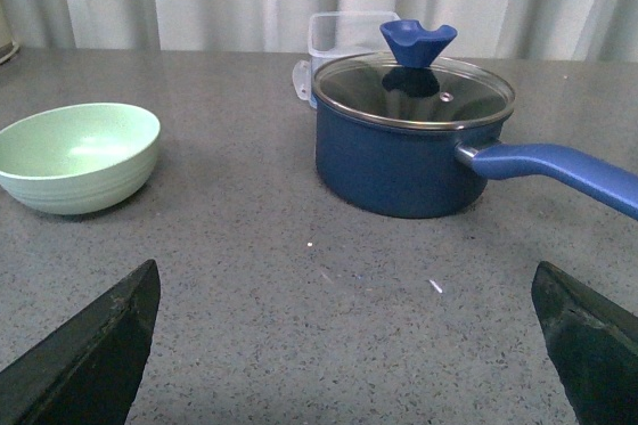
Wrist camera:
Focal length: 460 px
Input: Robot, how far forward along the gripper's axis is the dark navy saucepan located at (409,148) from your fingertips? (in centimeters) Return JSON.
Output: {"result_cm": 22.4}
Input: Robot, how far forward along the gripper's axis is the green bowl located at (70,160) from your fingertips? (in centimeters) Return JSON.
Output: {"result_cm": 29.4}
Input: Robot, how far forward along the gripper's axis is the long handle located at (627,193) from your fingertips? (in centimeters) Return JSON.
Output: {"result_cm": 12.6}
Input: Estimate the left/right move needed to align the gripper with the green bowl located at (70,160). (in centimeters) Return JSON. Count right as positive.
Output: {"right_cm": -22.5}
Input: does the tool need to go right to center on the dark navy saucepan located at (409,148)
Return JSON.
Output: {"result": true}
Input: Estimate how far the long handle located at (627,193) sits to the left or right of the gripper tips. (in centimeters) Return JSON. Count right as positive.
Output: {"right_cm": 16.6}
